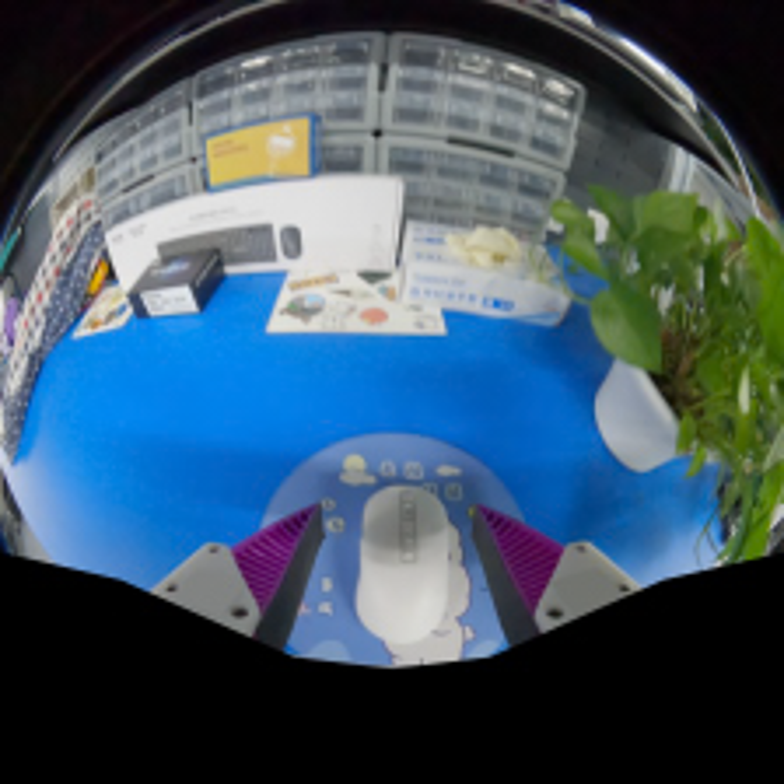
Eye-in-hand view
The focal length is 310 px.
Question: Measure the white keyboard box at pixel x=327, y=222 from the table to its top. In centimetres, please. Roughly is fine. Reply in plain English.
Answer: I'd say 14 cm.

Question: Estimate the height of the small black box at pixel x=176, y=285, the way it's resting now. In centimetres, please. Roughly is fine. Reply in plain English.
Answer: I'd say 5 cm.

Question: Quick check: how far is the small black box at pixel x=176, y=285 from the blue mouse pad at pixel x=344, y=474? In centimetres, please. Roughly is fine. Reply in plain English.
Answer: Best guess: 33 cm.

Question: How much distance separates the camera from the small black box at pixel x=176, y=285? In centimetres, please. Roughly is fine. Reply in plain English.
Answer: The small black box at pixel x=176, y=285 sits about 31 cm away.

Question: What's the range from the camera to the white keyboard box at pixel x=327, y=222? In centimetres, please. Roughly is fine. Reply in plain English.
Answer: 35 cm from the camera.

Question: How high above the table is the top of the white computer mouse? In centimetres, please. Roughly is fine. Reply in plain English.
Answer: It reaches 4 cm.

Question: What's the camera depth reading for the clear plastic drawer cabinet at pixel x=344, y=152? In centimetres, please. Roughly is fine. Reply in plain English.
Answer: It's 31 cm away.

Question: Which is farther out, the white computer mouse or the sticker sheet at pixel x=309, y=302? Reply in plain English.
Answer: It's the sticker sheet.

